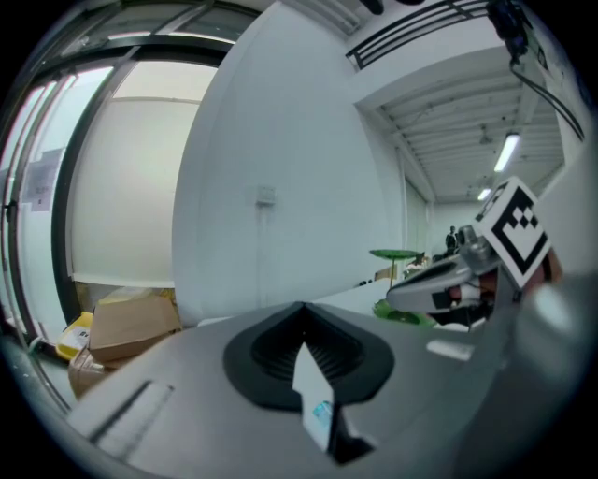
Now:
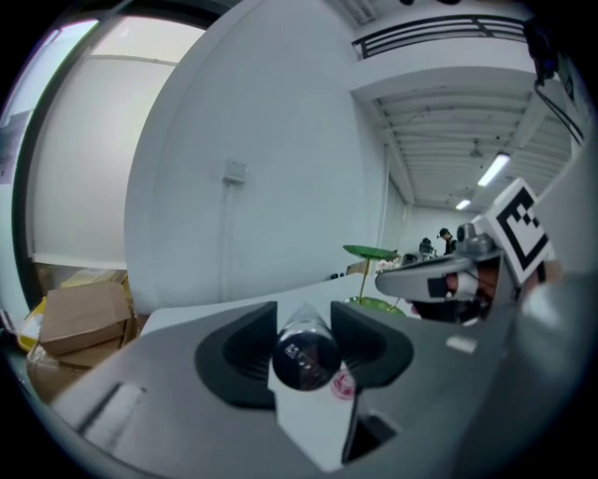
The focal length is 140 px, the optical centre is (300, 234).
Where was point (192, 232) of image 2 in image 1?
[233, 251]
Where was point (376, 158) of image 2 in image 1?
[389, 163]
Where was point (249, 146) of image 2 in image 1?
[274, 171]
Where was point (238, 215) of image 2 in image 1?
[271, 233]
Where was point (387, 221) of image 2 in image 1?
[410, 223]
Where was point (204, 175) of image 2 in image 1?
[239, 201]
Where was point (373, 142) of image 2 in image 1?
[384, 148]
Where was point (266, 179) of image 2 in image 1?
[292, 198]
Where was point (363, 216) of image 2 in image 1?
[384, 222]
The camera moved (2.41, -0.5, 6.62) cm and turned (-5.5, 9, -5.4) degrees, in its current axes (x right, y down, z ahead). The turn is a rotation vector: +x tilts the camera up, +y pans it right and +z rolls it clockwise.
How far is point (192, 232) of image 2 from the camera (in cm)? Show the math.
Match in image 1: (233, 251)
Lens distortion: too large to triangulate
Depth by eye ≈ 43.7 cm
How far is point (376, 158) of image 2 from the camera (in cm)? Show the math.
Match in image 1: (389, 163)
Lens distortion: too large to triangulate
Depth by eye ≈ 150.7 cm
